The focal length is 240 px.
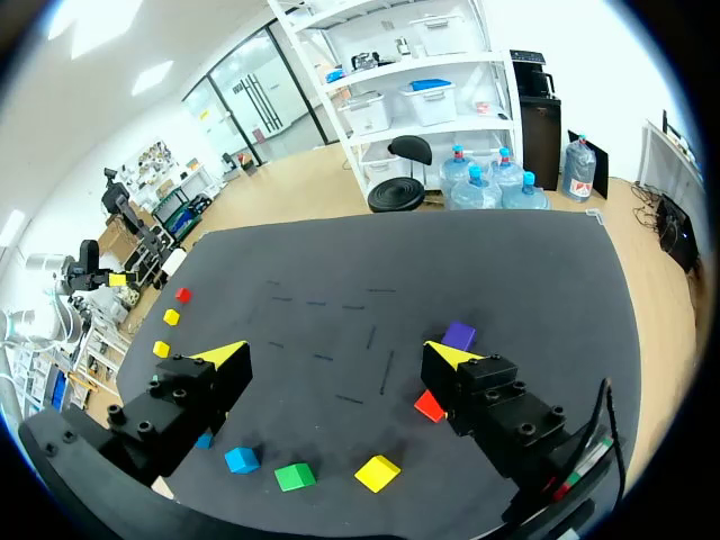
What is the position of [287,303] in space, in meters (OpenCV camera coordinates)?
(-0.099, 0.071, 0.400)

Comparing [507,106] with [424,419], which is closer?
[424,419]

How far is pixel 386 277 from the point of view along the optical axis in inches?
14.09

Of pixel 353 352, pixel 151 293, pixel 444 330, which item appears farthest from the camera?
pixel 151 293

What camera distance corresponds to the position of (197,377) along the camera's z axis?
0.204 feet

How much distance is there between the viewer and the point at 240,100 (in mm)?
2793

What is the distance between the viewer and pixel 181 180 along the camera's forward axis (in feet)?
10.815

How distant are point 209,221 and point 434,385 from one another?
3.699 metres

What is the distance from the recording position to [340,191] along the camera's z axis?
2133 millimetres

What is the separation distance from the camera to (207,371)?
0.070 meters

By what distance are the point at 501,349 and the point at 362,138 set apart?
144.7 cm

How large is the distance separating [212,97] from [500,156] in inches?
163.95

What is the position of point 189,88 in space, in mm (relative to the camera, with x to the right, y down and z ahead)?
(-2768, -3109, 2680)

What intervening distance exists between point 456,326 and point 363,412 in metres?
0.142

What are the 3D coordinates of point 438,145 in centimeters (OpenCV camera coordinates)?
(63.5, -79.4, 139.1)

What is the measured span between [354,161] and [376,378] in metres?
1.516

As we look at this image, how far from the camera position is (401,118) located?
53.92 inches

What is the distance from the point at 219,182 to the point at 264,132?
50.59 inches

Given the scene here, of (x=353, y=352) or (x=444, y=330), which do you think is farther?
(x=353, y=352)

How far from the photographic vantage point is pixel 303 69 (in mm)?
2305

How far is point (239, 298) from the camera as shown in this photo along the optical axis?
1.515 ft

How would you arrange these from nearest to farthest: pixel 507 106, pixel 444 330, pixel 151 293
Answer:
pixel 444 330, pixel 507 106, pixel 151 293

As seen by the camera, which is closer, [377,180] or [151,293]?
[377,180]
